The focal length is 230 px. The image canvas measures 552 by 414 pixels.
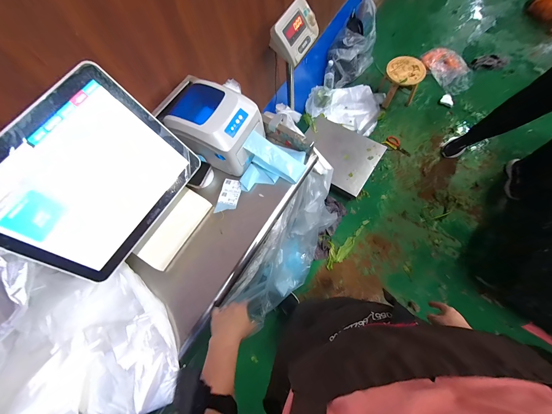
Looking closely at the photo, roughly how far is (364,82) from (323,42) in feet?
1.531

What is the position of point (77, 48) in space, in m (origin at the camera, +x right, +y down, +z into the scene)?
(-0.441, -0.353, 0.522)

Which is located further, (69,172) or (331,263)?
(331,263)

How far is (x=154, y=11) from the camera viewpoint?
618 millimetres

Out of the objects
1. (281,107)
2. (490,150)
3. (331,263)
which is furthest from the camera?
(490,150)

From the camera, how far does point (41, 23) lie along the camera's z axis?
0.462 m

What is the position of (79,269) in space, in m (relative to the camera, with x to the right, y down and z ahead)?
(-0.393, 0.125, 0.470)

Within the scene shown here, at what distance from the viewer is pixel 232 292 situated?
0.651 metres

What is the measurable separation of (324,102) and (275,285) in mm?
1304

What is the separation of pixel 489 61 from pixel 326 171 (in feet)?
5.801

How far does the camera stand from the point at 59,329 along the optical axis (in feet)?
1.844

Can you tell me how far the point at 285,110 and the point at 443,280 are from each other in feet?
4.011

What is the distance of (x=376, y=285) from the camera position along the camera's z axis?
4.233 feet

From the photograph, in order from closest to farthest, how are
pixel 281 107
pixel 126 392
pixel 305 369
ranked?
pixel 305 369 → pixel 126 392 → pixel 281 107

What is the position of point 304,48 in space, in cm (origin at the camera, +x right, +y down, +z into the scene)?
(11.7, -64.1, 95.2)

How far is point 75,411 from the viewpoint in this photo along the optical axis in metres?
0.510

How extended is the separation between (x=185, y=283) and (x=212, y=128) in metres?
0.420

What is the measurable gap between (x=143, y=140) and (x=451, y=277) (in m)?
1.520

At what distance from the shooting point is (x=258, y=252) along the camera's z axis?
685 mm

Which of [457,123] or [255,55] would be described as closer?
[255,55]

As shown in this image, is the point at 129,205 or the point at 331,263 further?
the point at 331,263

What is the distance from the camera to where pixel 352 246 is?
4.401 feet

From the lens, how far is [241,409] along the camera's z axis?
1.057 meters
